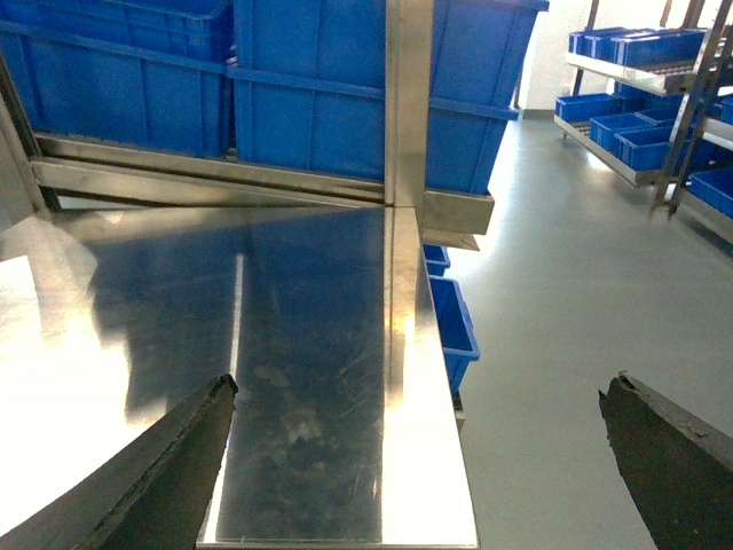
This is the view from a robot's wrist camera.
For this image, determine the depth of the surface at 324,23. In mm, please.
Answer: 697 mm
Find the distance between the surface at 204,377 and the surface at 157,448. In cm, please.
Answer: 35.4 cm
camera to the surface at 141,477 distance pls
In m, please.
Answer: 0.072 m
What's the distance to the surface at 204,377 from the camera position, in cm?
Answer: 40.8 cm
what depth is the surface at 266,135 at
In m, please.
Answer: 0.789 m
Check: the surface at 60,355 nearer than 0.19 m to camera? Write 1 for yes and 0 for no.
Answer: 0
